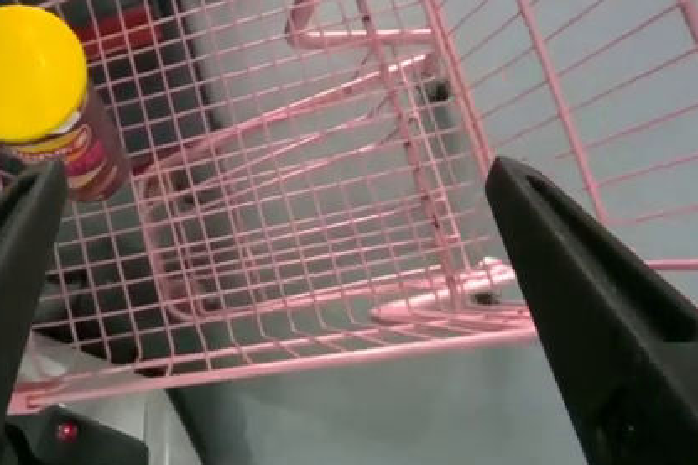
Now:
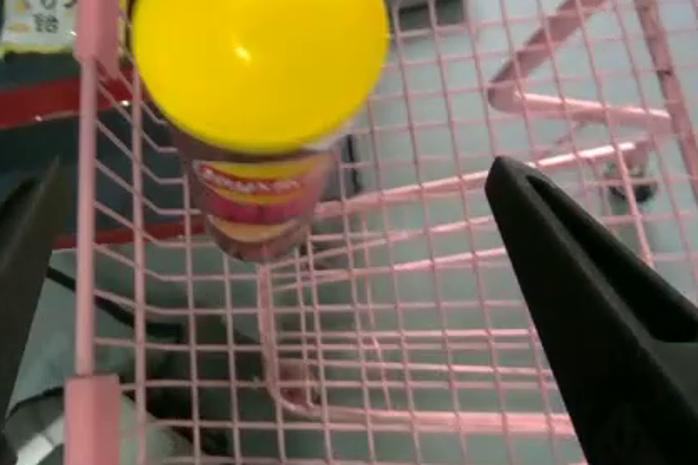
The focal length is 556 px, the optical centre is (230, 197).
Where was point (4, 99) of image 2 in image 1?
out of view
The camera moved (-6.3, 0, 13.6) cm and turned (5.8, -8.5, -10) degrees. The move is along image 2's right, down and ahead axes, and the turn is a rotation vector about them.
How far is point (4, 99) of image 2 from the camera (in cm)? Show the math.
In image 1: out of view, so can't triangulate
Estimated depth ≈ 55.1 cm
